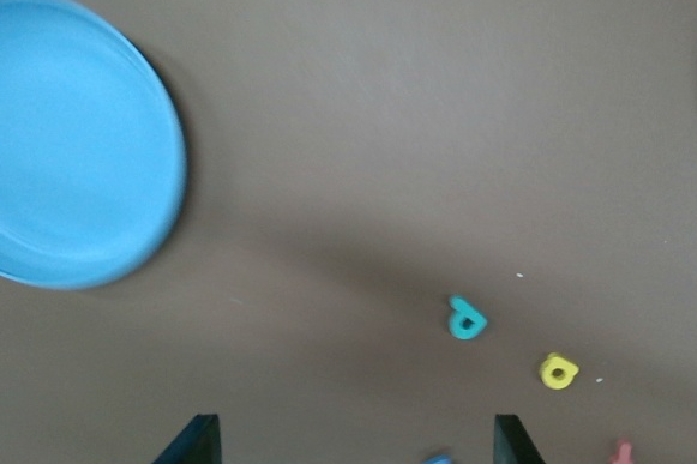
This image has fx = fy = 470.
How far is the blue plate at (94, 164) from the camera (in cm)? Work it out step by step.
True size: about 18.7 cm
Edges: (92, 13), (92, 285)
Size in the image = 285 - 13 = 272 px
Distance from the camera = focal length * true size / size in the image = 470 * 18.7 / 272 = 32.3 cm
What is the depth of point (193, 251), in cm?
35.7
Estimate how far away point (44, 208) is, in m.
0.35
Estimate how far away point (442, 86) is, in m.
0.33
